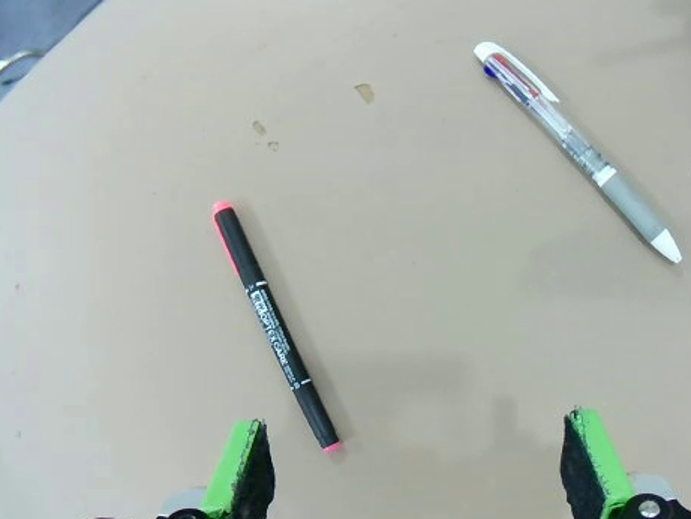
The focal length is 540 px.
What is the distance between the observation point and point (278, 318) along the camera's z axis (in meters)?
0.253

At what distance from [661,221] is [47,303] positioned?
1.122ft

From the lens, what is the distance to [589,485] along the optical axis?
107mm

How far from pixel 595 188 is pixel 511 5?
108mm

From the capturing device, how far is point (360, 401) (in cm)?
24.5

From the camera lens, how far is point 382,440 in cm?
24.0

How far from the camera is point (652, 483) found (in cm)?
9.7

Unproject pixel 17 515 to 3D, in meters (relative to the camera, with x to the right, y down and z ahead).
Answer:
(-0.224, 0.165, 0.288)

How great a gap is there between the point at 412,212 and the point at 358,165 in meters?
0.036

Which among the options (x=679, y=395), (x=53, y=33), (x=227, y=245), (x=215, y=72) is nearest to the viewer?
(x=679, y=395)

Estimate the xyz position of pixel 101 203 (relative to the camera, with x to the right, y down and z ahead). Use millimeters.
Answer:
(-144, -34, 298)

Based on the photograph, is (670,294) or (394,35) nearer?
(670,294)

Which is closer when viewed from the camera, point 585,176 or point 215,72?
point 585,176

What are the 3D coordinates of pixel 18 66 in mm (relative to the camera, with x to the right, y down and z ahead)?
(-996, -581, 1364)

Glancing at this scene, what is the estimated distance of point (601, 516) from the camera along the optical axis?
0.311ft

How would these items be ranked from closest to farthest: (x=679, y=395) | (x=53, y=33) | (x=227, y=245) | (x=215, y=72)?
(x=679, y=395)
(x=227, y=245)
(x=215, y=72)
(x=53, y=33)

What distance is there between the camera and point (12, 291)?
30.8 cm

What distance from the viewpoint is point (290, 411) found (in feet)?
0.830

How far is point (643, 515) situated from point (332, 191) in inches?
8.17

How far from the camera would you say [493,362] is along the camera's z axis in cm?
23.3

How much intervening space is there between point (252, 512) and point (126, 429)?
0.188 metres

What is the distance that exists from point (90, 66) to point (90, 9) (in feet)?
4.627

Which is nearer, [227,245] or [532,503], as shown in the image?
[532,503]
